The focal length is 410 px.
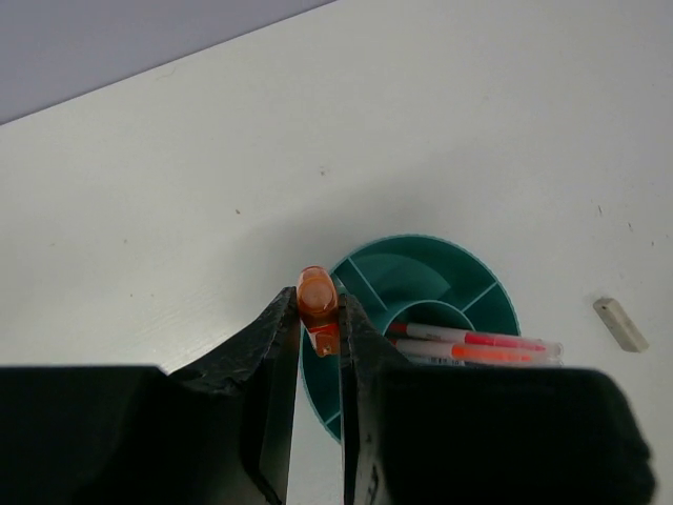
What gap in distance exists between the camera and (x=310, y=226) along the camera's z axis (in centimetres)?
35.9

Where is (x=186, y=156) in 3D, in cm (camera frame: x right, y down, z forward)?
(-12.7, -8.5, 34.9)

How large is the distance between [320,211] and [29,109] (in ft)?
0.815

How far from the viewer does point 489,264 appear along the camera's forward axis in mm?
381

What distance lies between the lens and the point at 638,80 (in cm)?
43.7

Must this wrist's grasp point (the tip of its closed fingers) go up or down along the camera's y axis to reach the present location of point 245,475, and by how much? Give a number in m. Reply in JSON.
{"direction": "down", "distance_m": 0.020}

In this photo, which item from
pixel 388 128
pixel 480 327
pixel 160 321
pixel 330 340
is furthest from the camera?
pixel 388 128

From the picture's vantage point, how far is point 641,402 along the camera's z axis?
15.24 inches

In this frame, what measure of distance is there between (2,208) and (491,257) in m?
0.412

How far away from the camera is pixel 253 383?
70 mm

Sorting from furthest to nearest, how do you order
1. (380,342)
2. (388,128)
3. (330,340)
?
(388,128)
(330,340)
(380,342)

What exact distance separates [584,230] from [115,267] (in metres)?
0.428

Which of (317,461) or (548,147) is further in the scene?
(548,147)

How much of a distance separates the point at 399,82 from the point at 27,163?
1.072ft

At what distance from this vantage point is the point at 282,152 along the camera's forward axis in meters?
0.364

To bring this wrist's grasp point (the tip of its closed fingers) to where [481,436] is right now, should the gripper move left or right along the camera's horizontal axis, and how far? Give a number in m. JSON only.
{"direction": "right", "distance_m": 0.017}

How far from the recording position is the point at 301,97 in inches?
14.70

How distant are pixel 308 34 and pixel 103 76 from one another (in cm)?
18.2

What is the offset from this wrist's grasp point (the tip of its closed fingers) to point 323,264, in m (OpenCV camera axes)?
(-0.005, -0.010, 0.207)

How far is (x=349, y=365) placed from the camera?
0.083 meters

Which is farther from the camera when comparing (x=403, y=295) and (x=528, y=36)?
(x=528, y=36)

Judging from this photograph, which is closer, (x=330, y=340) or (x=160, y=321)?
(x=330, y=340)

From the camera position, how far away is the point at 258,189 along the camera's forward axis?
14.00 inches

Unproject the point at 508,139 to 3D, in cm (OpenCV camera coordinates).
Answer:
(16.8, -11.4, 40.2)

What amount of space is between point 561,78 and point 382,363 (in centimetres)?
45.4

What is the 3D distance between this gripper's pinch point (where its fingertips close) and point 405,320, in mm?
148

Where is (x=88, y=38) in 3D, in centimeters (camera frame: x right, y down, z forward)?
(-18.0, -15.8, 29.6)
